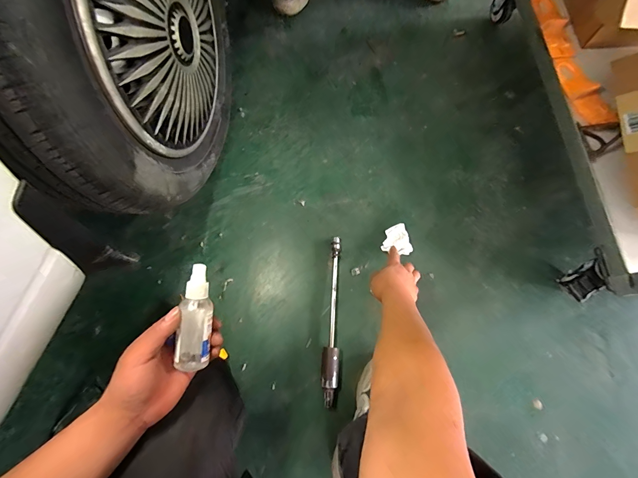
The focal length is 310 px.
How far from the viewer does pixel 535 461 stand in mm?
630

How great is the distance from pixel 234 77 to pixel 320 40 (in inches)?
11.40

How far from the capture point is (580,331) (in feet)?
2.298

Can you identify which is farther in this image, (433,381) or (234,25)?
(234,25)

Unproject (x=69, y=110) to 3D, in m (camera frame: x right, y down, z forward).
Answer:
(-0.300, -0.154, 0.371)

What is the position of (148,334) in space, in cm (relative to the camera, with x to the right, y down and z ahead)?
(-20.2, 11.3, 36.7)

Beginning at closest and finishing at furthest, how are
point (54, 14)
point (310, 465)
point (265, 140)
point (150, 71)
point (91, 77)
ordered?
point (54, 14), point (91, 77), point (150, 71), point (310, 465), point (265, 140)

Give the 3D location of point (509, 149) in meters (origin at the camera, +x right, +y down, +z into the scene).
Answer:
(0.506, -0.238, 0.820)

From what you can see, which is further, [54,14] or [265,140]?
[265,140]

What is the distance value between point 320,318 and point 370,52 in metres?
0.788

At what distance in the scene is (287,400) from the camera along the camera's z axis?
66.9 cm

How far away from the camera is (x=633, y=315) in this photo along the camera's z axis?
71.3 cm

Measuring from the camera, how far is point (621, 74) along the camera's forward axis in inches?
26.69

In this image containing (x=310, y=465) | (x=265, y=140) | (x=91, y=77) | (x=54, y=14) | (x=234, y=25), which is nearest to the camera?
(x=54, y=14)

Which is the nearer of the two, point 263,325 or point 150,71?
point 150,71

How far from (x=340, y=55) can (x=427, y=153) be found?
40.5 centimetres

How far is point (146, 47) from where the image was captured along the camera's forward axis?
1.534ft

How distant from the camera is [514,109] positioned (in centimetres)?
85.7

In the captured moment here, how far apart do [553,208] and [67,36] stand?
0.975 metres

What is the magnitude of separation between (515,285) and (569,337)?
0.151m

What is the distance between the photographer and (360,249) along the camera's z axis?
2.510 feet

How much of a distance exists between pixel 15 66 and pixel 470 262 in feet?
2.750

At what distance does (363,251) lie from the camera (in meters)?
0.764
